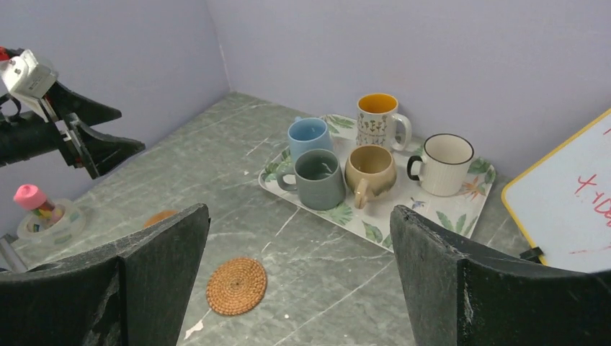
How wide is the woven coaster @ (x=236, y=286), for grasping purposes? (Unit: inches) approximately 4 in
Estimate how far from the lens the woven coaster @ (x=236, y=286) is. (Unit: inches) approximately 22 in
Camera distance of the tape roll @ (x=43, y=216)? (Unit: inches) approximately 25 in
